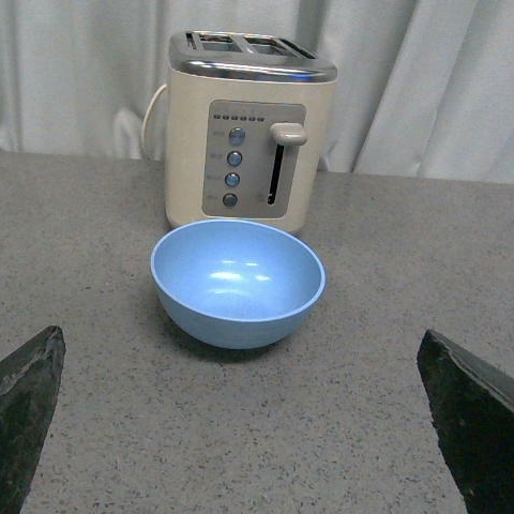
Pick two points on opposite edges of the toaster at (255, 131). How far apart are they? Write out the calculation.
Real size ≈ 15.2 cm
Edge pixels: (166, 127), (323, 135)
Size in the image = √((323 - 166)² + (135 - 127)²) = 157 px
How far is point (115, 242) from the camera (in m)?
0.47
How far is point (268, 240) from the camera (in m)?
0.40
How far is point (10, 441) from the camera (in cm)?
7.6
